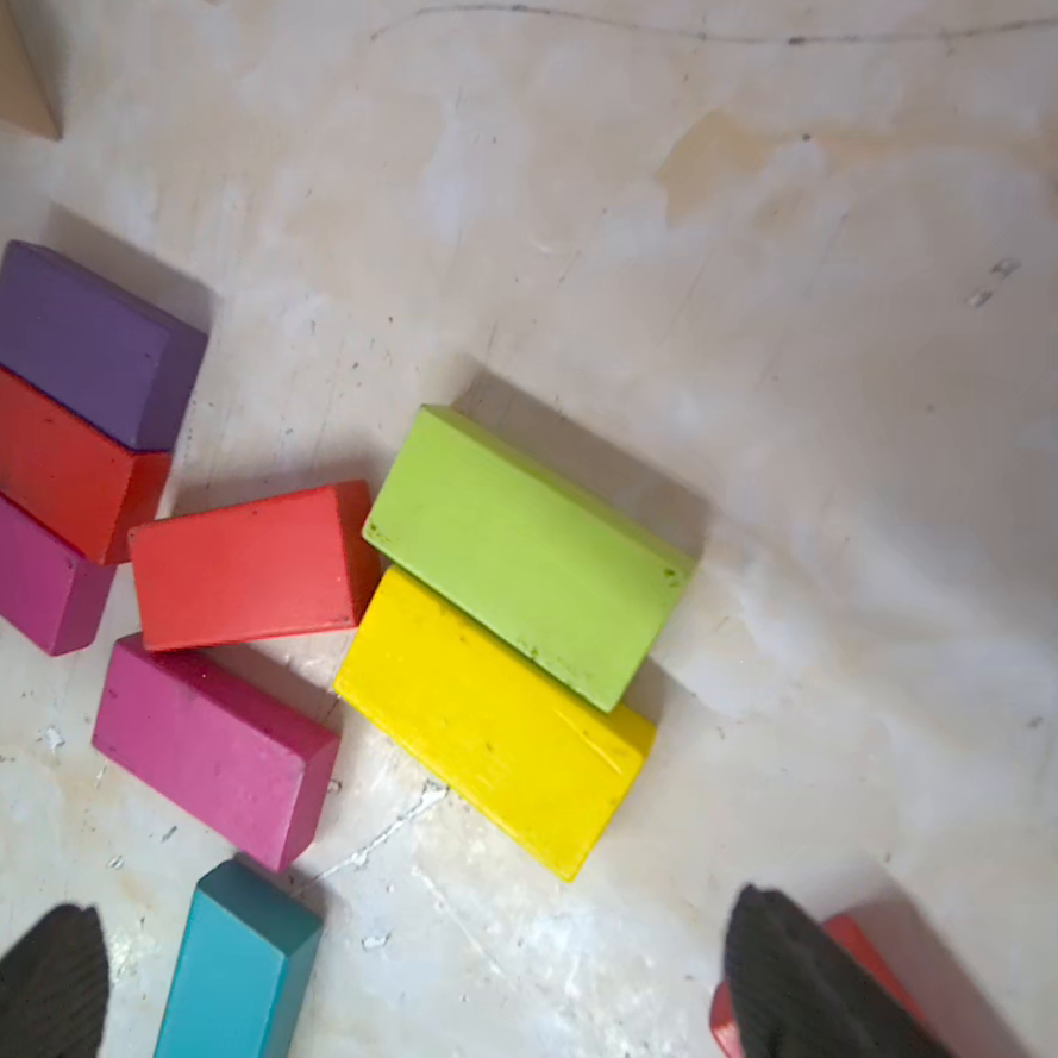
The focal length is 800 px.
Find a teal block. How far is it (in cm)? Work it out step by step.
Pixel: (232, 1020)
Opposite edges: (167, 1000), (294, 1031)
Apparent span = √((294 - 167)² + (1031 - 1000)²) = 131 px
True span ≈ 3.3 cm
Depth = focal length × true span / apparent span = 800 × 3.3 / 131 = 20.2 cm
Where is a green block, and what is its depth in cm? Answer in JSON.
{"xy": [531, 551], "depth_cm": 15.6}
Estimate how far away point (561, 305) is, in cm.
16.7
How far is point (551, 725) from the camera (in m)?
0.156
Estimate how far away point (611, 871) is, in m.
0.167
